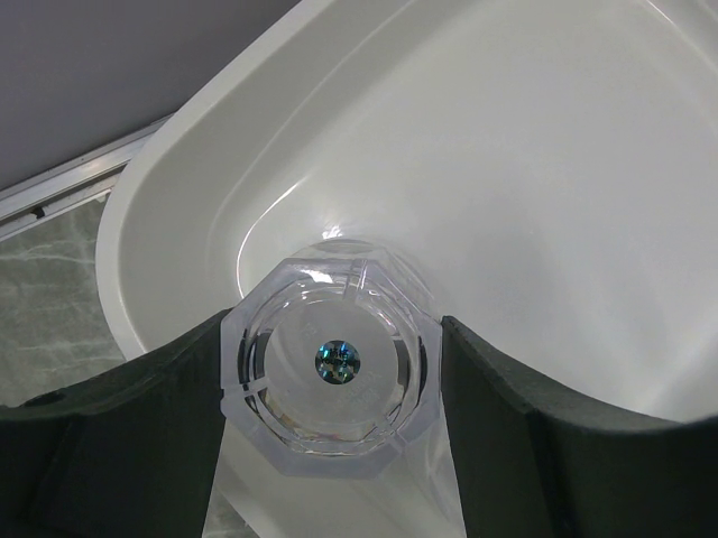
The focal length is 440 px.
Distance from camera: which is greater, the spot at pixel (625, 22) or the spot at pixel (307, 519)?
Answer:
the spot at pixel (625, 22)
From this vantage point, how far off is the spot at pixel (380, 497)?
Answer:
approximately 8.6 inches
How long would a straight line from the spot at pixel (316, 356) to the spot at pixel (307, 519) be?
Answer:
approximately 2.7 inches
